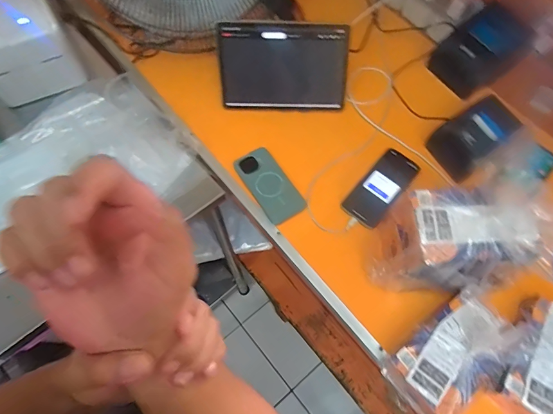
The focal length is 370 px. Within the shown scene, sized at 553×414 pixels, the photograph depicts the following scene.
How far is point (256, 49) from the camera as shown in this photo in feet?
2.402

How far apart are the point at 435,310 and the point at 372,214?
199 millimetres

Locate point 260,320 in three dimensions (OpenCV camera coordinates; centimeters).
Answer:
(-5.5, 42.5, 137.3)

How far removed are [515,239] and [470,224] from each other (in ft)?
0.201

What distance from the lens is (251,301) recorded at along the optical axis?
141.5 centimetres

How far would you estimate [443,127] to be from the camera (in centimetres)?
72.6

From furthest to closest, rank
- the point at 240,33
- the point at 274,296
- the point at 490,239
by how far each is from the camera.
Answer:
the point at 274,296
the point at 240,33
the point at 490,239

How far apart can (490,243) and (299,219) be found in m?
0.315

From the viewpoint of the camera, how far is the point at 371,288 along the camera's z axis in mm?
643

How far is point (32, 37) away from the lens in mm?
729

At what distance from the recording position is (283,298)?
1.203m

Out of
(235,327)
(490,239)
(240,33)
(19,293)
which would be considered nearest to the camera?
(490,239)

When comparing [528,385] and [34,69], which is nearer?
[528,385]

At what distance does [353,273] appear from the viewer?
0.658 metres

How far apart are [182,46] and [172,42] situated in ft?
0.073

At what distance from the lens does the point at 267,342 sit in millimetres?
1346

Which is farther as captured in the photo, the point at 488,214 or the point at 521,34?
the point at 521,34

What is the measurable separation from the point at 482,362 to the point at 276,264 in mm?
779

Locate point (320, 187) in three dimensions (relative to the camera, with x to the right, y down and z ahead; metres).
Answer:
(0.085, -0.036, 0.692)

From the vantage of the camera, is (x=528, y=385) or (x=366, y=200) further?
(x=366, y=200)

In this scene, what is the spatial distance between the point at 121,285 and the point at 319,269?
488 mm

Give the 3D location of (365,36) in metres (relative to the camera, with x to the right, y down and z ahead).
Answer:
(0.212, -0.398, 0.862)

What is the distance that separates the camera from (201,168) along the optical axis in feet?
2.365
